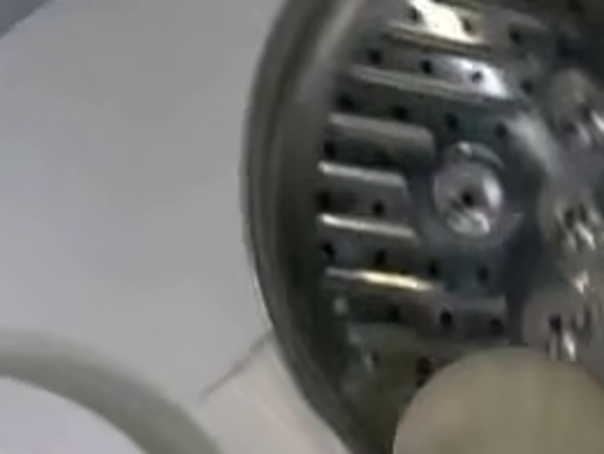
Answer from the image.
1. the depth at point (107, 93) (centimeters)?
approx. 51 centimeters
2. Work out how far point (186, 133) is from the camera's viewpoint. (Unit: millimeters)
approx. 503 millimeters
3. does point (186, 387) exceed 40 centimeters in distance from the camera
yep
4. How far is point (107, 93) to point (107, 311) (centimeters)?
approx. 13 centimeters
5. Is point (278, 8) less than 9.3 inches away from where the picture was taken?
nope
